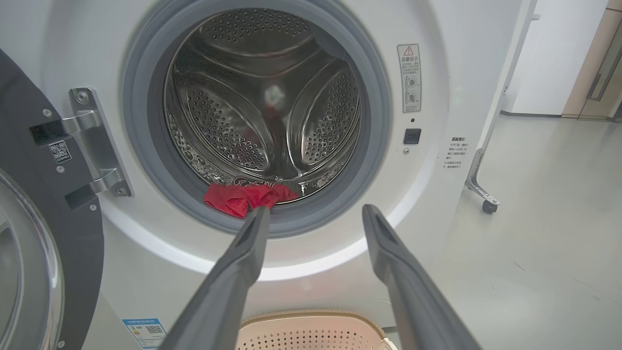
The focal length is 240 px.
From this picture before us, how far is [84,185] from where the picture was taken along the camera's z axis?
0.855ft

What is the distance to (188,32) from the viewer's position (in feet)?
0.862

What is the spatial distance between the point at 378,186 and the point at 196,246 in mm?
298

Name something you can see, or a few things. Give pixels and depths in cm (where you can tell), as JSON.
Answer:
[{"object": "steel drum", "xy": [272, 96]}, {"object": "hinge", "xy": [96, 141], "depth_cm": 27.9}]

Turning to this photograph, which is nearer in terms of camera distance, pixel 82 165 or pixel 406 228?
pixel 82 165

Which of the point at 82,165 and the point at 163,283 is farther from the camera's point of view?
the point at 163,283

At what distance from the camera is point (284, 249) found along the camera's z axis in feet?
1.288

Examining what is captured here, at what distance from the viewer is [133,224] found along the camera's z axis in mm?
333

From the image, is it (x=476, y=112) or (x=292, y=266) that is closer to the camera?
(x=476, y=112)

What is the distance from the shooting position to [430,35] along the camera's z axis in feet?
0.857

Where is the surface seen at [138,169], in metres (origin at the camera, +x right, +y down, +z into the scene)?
(-0.228, -0.022, 0.307)

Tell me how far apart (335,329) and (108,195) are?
0.425 metres

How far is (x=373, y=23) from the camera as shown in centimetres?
25.3

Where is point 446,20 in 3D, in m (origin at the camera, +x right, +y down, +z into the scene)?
(0.148, -0.182, 0.251)

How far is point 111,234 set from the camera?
1.096 ft

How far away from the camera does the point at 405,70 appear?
0.282 metres

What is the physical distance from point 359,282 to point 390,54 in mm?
381

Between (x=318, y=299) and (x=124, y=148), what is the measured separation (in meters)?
0.397
